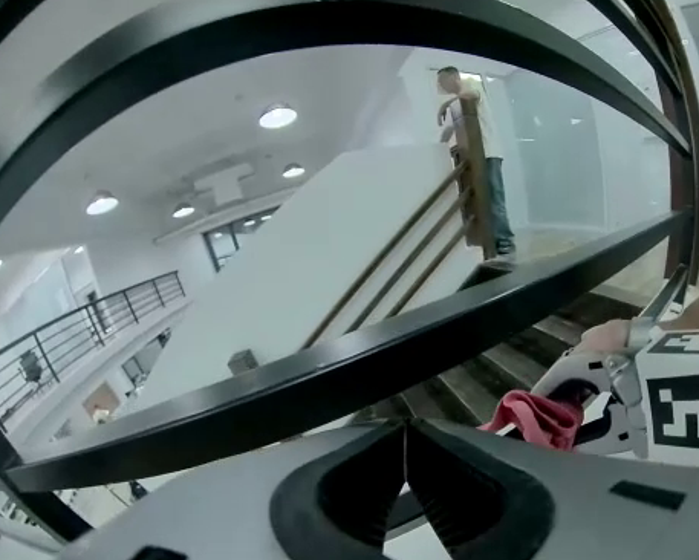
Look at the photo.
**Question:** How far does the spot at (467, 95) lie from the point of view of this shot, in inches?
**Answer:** 56.7 inches

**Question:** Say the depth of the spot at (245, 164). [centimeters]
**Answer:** 559.0 centimeters

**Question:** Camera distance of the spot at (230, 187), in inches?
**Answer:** 221.6 inches

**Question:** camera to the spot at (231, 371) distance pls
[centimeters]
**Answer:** 157.4 centimeters

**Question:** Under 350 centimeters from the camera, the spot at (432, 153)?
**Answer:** yep

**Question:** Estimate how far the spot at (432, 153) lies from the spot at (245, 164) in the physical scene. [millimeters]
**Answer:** 5481 millimeters

